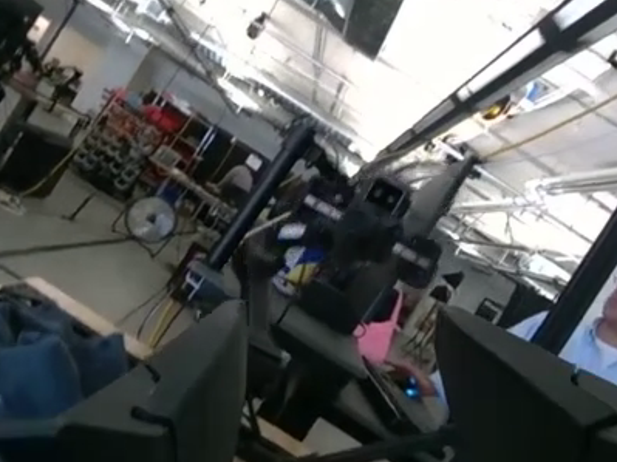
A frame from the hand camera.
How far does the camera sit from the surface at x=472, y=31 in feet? about 11.2 ft
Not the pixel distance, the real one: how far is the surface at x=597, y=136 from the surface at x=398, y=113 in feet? about 5.7 ft
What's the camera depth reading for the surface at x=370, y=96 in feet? about 16.0 ft
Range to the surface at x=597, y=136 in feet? about 12.2 ft
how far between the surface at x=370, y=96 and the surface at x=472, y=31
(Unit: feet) about 5.1 ft
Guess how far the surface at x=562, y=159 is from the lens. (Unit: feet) about 14.2 ft
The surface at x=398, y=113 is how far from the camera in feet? about 15.8 ft
